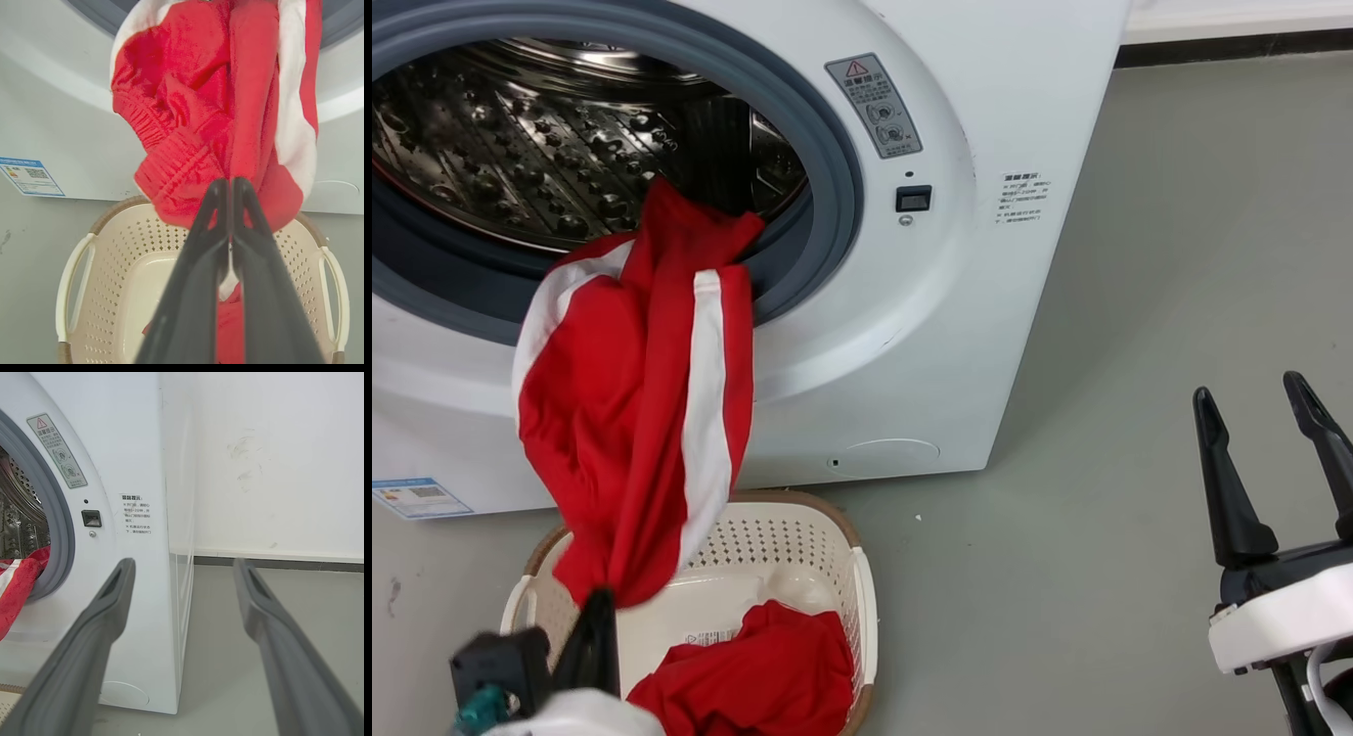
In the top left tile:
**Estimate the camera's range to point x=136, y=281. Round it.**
53 centimetres

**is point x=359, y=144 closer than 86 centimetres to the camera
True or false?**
true

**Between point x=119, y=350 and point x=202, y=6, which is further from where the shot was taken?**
point x=119, y=350

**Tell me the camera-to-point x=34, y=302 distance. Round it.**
52 centimetres

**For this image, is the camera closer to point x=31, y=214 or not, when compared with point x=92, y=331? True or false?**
false

